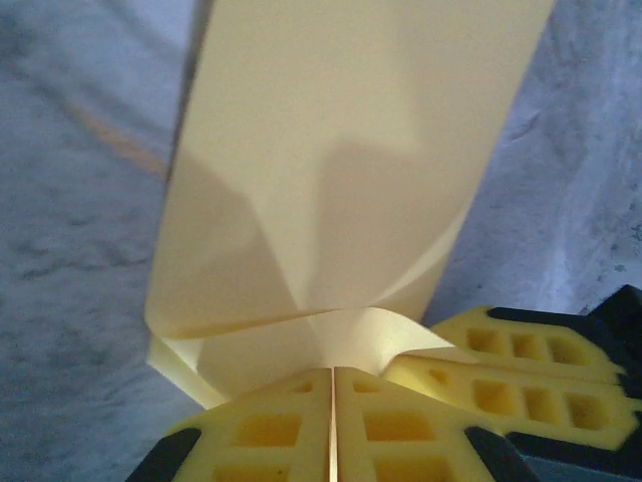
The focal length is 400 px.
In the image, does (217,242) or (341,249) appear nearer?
(217,242)

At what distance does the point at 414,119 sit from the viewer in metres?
0.093

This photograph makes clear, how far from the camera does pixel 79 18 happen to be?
41mm

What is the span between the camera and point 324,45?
0.066 m

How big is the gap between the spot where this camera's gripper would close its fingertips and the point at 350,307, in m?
0.021

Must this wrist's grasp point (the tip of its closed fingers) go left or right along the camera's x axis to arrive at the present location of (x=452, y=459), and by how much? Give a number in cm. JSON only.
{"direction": "right", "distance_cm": 1.7}

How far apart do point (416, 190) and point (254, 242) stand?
0.053 metres

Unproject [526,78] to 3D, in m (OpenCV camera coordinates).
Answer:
(0.066, -0.053, 0.128)

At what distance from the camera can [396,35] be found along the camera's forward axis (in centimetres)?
7.8

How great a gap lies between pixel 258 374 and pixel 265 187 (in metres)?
0.039

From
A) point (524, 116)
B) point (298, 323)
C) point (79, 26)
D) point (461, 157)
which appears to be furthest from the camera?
point (524, 116)

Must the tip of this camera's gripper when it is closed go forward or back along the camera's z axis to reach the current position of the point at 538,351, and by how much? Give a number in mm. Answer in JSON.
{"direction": "forward", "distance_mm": 25}

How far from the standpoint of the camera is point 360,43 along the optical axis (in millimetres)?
72

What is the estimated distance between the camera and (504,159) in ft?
0.457

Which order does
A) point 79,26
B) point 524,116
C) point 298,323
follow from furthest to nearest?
point 524,116 > point 298,323 > point 79,26

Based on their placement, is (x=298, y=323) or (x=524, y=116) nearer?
(x=298, y=323)

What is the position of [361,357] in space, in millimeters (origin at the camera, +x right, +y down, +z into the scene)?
(10, 33, 112)

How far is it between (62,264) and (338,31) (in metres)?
0.055

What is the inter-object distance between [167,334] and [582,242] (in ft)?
1.186

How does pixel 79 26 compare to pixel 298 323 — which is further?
pixel 298 323

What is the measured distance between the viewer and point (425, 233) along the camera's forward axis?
11.8 cm

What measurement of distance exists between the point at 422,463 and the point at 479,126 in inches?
3.78

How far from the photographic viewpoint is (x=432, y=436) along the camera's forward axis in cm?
6.4

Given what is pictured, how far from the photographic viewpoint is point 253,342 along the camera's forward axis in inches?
3.09

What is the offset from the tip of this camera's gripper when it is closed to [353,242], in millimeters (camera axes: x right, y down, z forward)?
(5, -35, 0)

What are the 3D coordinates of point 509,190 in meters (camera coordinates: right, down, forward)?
(0.072, -0.020, 0.154)
